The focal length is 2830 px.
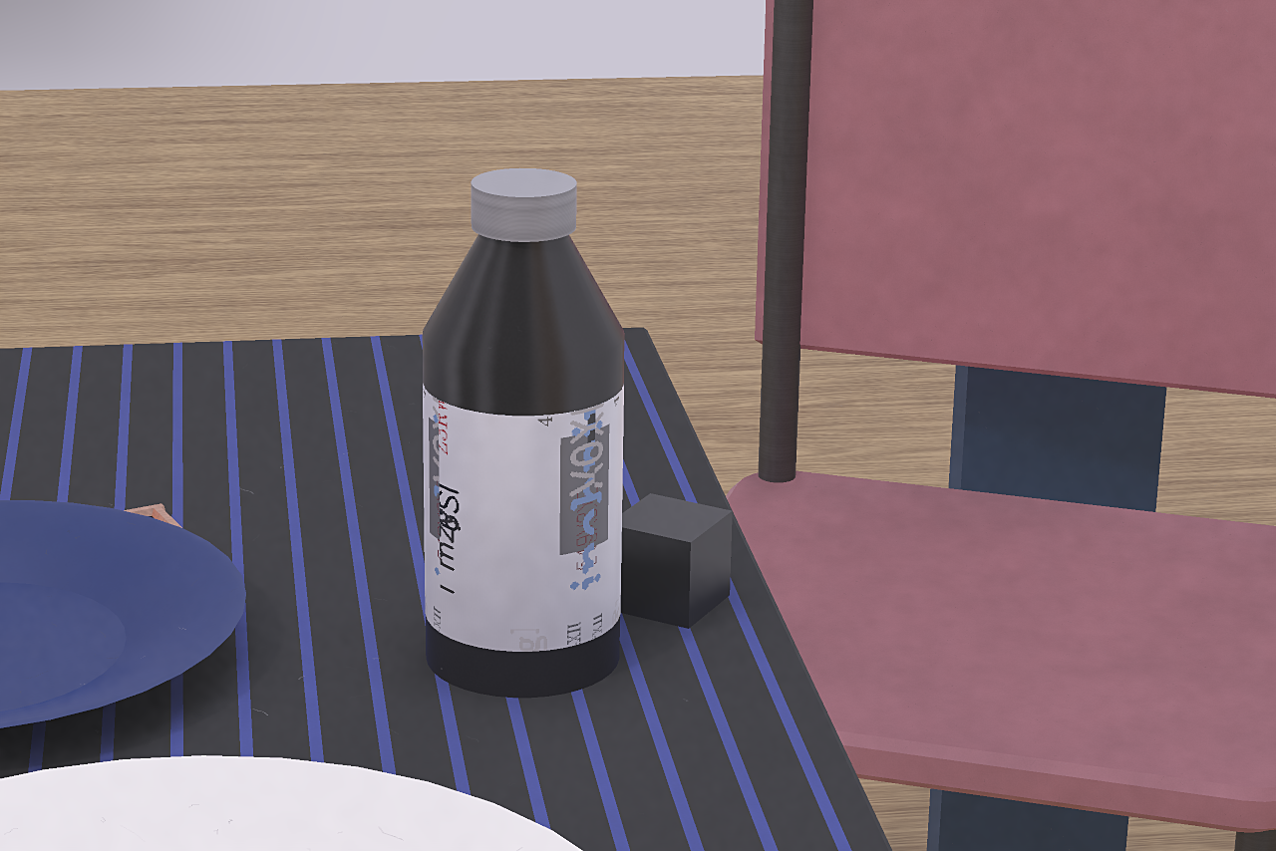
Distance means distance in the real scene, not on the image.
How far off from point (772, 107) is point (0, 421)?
1.038m

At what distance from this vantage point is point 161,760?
2.458ft

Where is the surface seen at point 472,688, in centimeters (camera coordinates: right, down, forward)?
(-4.9, 7.7, 83.1)

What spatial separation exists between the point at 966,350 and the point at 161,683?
1254 mm

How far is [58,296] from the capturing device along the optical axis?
3.915 m

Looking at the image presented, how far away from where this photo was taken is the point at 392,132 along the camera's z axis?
476.1 cm

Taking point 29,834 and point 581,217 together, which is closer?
point 29,834

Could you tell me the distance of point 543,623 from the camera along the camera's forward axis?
82.1cm

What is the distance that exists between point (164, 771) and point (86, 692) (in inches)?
2.67

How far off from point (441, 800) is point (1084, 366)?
1.331m

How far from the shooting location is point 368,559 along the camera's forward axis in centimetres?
92.1

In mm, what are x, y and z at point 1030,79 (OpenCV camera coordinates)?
(269, -238, 1945)

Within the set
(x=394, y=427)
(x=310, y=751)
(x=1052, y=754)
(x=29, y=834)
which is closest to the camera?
(x=29, y=834)

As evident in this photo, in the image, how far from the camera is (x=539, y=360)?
2.601 feet

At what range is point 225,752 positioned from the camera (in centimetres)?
79.3

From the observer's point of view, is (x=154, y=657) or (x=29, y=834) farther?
(x=154, y=657)

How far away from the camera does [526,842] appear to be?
2.342 feet
